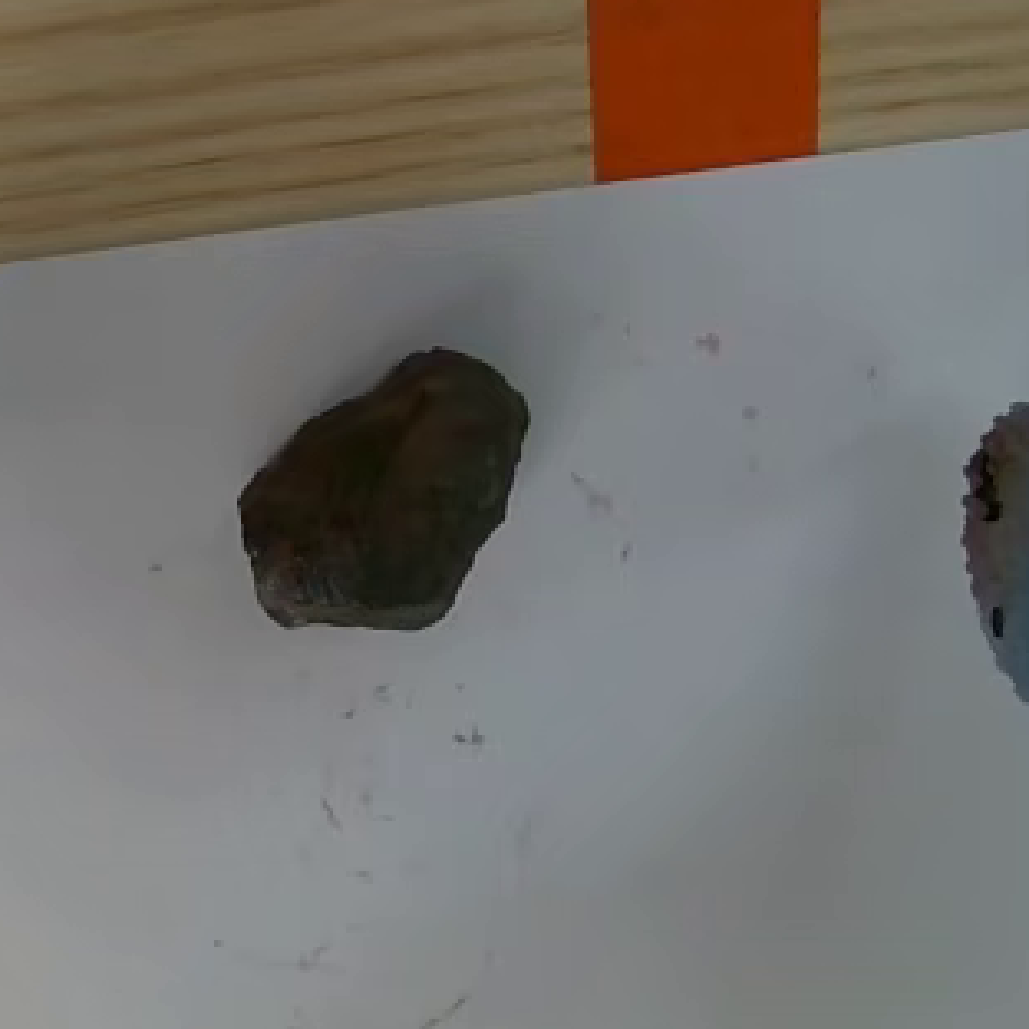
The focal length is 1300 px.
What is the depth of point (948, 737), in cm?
14.3
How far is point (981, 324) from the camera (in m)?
0.123
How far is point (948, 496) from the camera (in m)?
0.131
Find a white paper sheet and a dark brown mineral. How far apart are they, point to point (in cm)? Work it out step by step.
White paper sheet: pixel (651, 951), depth ≈ 15.5 cm
Dark brown mineral: pixel (387, 493), depth ≈ 11.0 cm
Gap in the image plane ≈ 6.6 cm
Depth gap = 15.5 − 11.0 = 4.5 cm
Total distance = √(gap in the image plane² + depth gap²) = √(6.6² + 4.5²) = 8.0 cm
